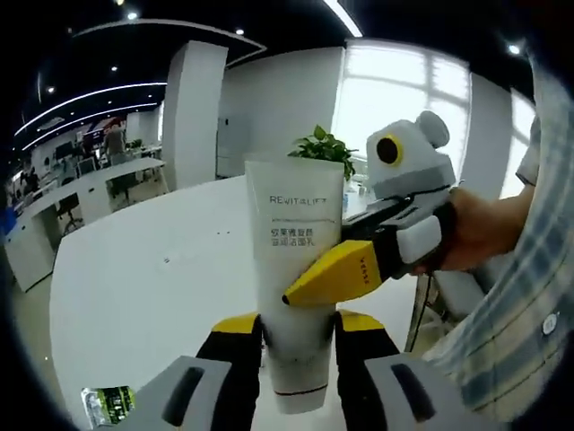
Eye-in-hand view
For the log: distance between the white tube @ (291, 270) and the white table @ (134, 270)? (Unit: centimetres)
51.8 cm

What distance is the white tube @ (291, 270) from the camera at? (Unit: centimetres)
9.3 cm

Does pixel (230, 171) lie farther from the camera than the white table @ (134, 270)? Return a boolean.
true

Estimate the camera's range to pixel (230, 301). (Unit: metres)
0.363 m

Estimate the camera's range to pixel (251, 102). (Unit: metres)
2.673 m

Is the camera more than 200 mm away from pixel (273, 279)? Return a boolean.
false

